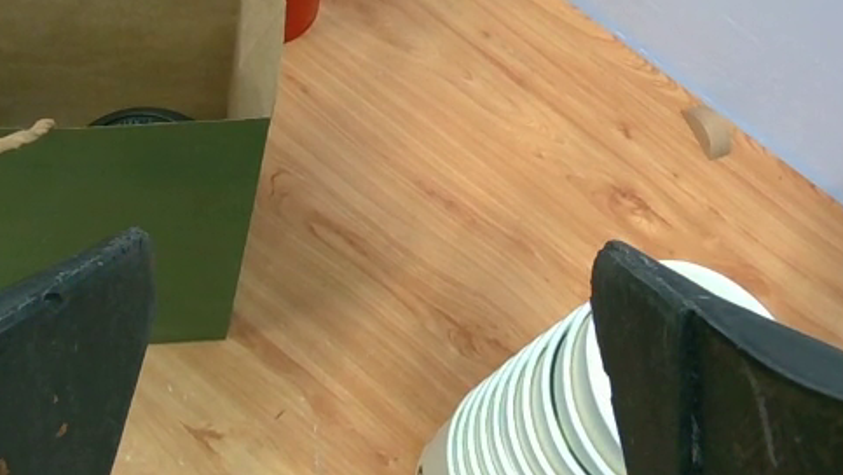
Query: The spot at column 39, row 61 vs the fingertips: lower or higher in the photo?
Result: higher
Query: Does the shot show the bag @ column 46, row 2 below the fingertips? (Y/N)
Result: N
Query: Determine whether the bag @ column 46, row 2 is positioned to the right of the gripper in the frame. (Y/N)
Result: N
